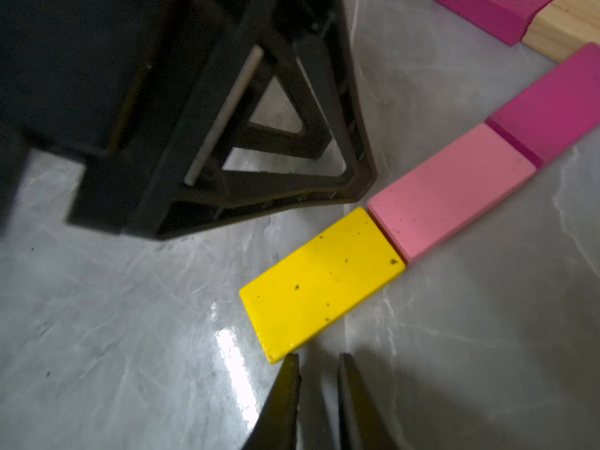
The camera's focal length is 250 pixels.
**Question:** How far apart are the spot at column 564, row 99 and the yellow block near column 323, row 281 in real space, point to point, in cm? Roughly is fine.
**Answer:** About 12cm.

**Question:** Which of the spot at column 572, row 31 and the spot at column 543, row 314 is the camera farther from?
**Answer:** Probably the spot at column 572, row 31.

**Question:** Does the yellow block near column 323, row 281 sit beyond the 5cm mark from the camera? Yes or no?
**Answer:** Yes.

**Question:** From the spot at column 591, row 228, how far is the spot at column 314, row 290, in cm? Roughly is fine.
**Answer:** 11cm or so.

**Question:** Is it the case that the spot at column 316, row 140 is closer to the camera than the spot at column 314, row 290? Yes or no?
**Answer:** No.

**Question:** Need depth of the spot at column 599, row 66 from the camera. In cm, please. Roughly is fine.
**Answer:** It's about 10cm away.

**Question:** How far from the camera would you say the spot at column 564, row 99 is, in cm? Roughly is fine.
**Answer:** It's 10cm away.

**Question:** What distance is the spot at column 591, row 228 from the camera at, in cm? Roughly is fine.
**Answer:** I'd say 9cm.

